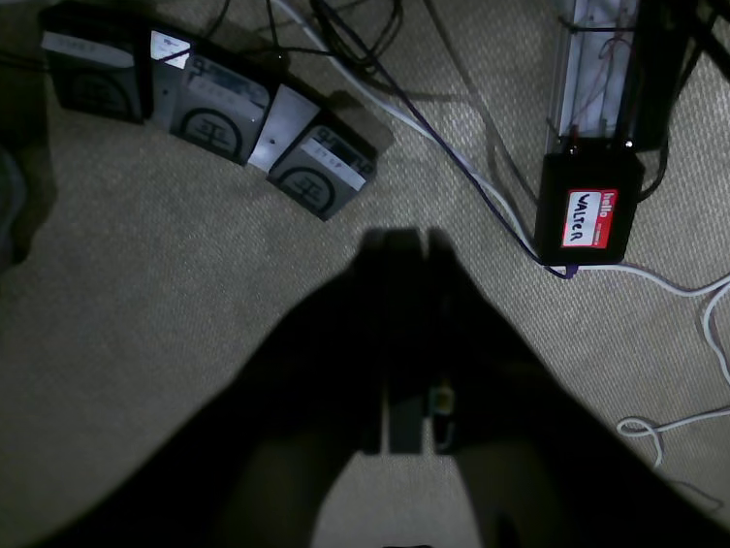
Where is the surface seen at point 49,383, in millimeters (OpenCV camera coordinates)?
(-526, 184, 918)

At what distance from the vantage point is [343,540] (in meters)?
1.160

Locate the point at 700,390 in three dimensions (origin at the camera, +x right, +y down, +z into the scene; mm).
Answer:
(574, 199, 863)

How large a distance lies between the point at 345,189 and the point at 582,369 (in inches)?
20.12

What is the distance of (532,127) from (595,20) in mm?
138

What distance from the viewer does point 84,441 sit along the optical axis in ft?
3.324

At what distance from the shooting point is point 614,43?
479 mm

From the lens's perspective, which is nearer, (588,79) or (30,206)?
(588,79)

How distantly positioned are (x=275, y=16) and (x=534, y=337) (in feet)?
1.873

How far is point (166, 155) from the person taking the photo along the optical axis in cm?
64.8

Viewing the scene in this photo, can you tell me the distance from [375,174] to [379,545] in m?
0.895

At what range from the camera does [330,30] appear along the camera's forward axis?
550 mm

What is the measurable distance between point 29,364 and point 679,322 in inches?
40.73

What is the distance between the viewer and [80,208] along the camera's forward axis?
0.704 meters

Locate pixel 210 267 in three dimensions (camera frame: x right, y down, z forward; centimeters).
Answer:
(-21.2, -1.0, 74.6)

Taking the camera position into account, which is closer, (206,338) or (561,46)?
(561,46)

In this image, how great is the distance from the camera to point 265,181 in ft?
2.170

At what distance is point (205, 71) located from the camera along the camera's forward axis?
55.4 centimetres

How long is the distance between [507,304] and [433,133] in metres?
0.291

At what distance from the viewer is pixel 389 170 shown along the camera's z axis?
2.118 feet
